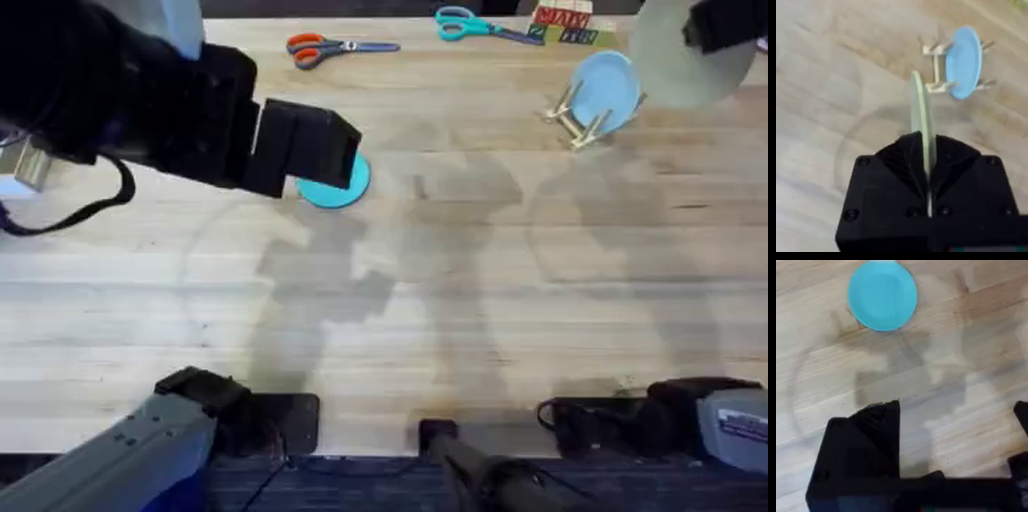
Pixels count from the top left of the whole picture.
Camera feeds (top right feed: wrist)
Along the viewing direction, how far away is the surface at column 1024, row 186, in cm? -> Depth: 51.4 cm.
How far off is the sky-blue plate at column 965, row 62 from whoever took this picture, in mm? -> Looks like 405 mm.
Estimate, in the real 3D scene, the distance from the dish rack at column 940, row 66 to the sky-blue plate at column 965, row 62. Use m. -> It's about 0.073 m.
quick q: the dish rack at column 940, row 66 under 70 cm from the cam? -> yes
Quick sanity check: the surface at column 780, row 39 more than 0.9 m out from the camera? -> no
